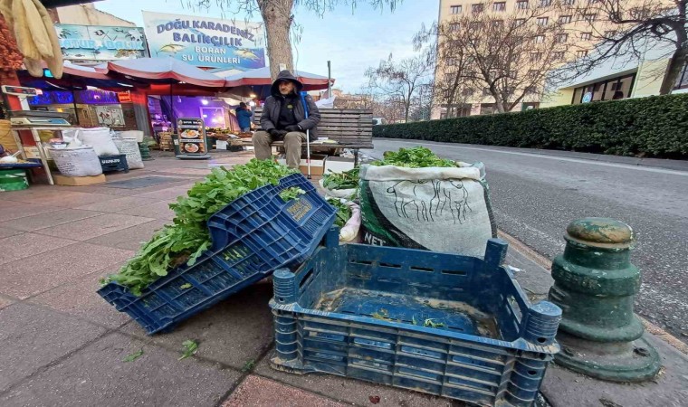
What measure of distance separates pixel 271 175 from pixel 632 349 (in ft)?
6.27

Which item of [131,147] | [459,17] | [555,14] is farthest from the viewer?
[555,14]

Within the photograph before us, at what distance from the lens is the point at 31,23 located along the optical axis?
3871mm

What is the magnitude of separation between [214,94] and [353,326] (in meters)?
14.5

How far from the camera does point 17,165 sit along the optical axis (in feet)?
15.8

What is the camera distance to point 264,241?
1245 millimetres

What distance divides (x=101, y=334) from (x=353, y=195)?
2.23 meters

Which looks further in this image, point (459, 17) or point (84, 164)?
point (459, 17)

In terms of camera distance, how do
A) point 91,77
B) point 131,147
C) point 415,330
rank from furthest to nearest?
point 91,77 > point 131,147 > point 415,330

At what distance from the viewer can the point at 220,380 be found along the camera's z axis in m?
1.26

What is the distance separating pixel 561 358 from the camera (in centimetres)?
134

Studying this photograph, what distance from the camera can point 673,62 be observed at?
11.6 metres

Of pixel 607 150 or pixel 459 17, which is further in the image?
pixel 459 17

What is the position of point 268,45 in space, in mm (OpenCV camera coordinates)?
(-1479, -3091, 5957)

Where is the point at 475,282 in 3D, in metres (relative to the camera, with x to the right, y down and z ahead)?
(0.74, 0.45, 1.72)

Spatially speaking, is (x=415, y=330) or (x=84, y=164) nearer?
(x=415, y=330)

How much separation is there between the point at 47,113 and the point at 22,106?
150 centimetres

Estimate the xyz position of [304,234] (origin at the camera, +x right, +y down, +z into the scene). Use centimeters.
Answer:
(-18, 14, 140)

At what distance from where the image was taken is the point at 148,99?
15.0 meters

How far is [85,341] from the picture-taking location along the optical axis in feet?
4.86

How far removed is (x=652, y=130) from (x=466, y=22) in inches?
527

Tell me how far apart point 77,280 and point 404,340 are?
7.31 ft

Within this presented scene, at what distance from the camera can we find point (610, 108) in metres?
9.71
